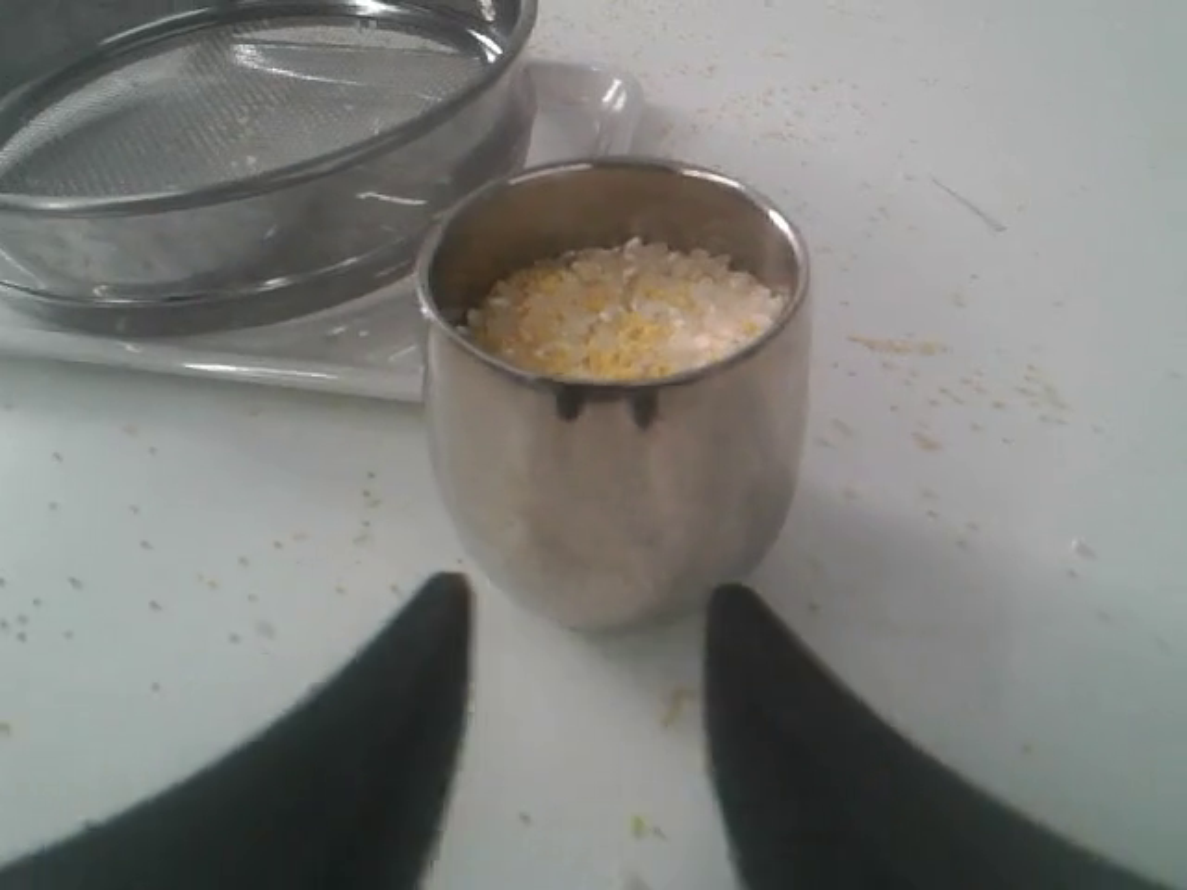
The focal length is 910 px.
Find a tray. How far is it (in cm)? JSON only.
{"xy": [357, 347], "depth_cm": 26.1}
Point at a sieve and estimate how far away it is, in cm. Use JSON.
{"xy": [219, 165], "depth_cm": 33.7}
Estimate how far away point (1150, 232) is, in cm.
29.6
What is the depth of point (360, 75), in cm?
37.1
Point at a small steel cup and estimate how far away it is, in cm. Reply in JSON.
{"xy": [603, 501], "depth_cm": 15.2}
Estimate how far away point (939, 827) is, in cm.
6.7
